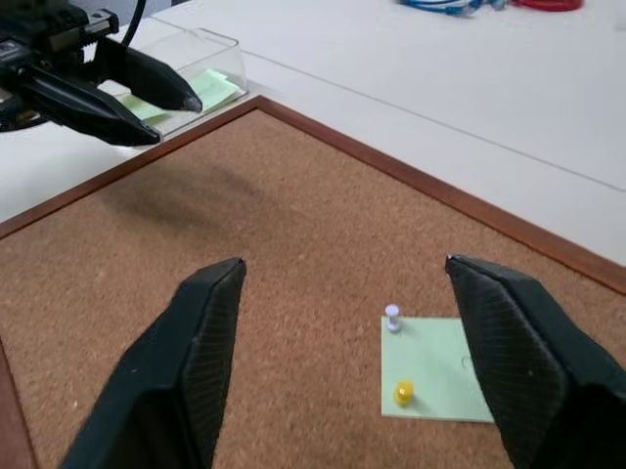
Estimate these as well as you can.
The spot at pixel (293, 406) has a depth from the camera of 17.2 cm.
The estimated depth of the spot at pixel (616, 283) from the camera is 19.8 cm.
Comparing how far the spot at pixel (624, 55) and the spot at pixel (380, 246) are from the camera, the nearer is the spot at pixel (380, 246).
The direct distance between the spot at pixel (624, 55) and the spot at pixel (182, 266) works out to 48.9 cm.
From the lens, the spot at pixel (528, 305) is about 7.0 cm away.
The distance from the spot at pixel (293, 406) to the spot at pixel (380, 246) is 10.5 cm.
Relative to the camera, the spot at pixel (177, 78) sits at a depth of 25.4 cm.
From the lens, the spot at pixel (182, 266) is about 23.8 cm away.
